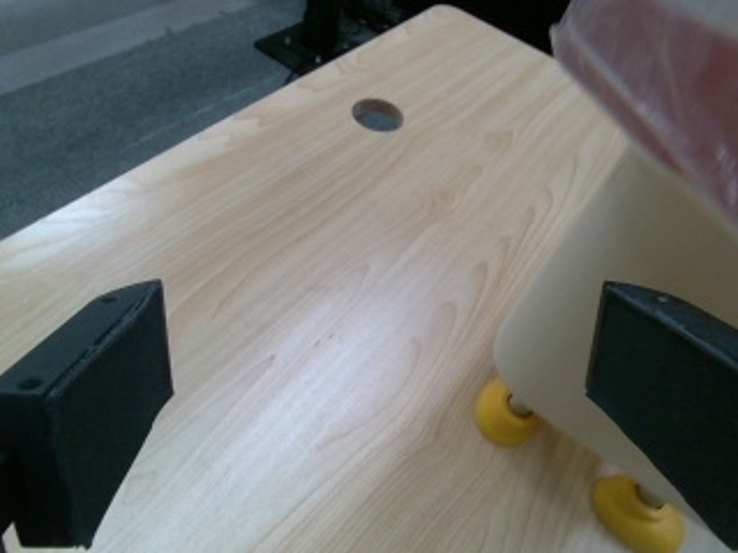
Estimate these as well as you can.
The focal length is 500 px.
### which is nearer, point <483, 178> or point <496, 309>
point <496, 309>

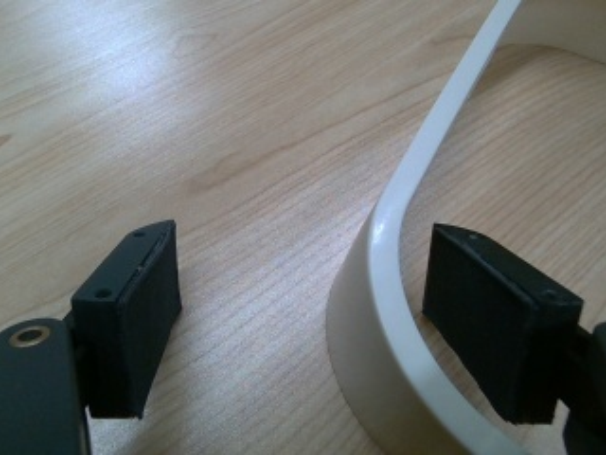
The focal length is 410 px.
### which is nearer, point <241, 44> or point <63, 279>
point <63, 279>

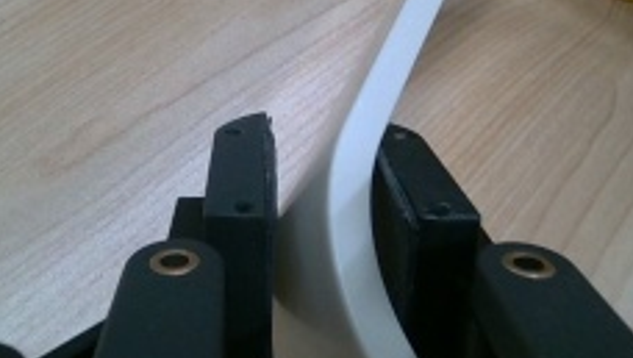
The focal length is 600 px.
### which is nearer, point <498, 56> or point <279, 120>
point <279, 120>

